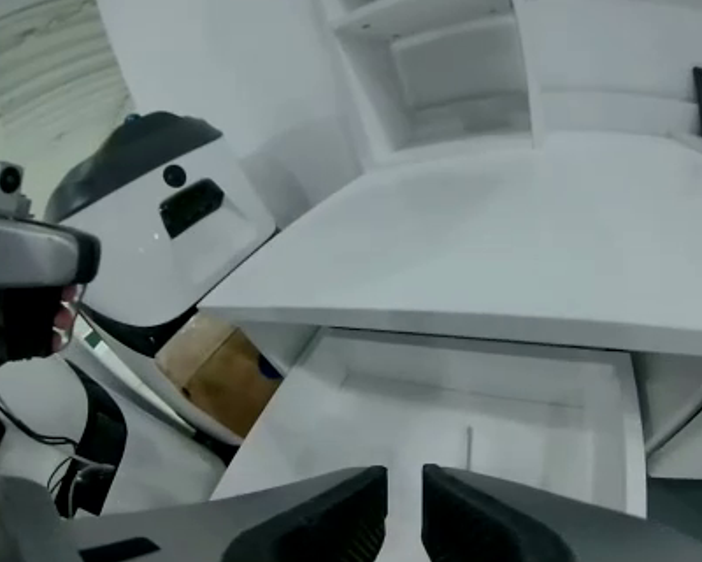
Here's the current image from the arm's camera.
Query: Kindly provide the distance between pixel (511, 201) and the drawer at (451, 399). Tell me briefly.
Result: About 21.8 cm.
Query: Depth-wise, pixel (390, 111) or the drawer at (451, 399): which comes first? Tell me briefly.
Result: Should be the drawer at (451, 399).
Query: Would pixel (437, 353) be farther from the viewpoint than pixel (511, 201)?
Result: Yes
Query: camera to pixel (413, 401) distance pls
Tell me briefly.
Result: Estimated at 28.8 cm.
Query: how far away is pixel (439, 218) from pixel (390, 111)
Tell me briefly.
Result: Roughly 42.7 cm in a straight line.
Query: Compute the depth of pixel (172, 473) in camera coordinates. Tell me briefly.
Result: Roughly 52.8 cm.
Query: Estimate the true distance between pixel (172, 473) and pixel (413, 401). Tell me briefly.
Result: Straight line: 68.4 cm.
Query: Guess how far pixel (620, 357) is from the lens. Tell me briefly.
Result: It's 14.7 cm away.
